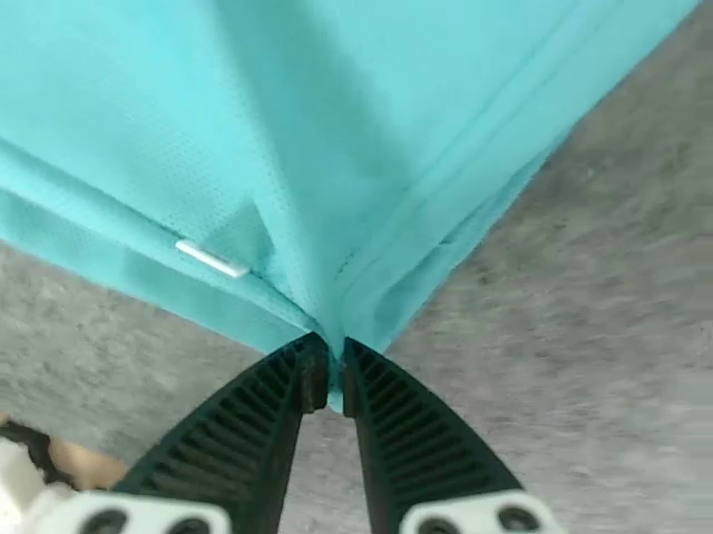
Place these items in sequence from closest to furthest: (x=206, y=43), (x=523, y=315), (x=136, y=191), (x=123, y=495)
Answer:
(x=123, y=495) → (x=206, y=43) → (x=136, y=191) → (x=523, y=315)

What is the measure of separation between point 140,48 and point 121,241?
5.2 centimetres

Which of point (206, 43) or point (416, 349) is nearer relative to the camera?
point (206, 43)

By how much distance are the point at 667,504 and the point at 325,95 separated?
0.652ft

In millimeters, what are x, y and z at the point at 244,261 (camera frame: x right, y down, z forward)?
(-35, -2, 145)

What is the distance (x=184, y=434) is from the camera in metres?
0.090

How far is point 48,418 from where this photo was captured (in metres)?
0.191

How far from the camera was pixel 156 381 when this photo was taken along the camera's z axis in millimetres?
180

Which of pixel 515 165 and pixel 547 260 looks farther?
pixel 547 260

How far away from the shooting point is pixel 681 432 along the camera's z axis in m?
0.178

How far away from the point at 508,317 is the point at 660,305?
0.045 meters

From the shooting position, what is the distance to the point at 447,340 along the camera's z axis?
16.6 cm

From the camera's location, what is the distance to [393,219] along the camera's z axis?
0.446 feet

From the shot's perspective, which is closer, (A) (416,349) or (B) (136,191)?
(B) (136,191)

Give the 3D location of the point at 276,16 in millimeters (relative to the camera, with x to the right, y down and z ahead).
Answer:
(-21, -59, 118)

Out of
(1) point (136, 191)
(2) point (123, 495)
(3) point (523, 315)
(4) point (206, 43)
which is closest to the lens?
(2) point (123, 495)

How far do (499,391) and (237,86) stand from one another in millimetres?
127

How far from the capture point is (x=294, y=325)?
15.4 centimetres

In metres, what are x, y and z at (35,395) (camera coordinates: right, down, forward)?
(-0.123, 0.047, 0.186)

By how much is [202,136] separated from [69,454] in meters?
0.155

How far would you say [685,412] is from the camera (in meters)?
0.174

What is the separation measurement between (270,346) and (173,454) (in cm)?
7.4

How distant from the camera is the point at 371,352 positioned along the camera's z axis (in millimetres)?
124
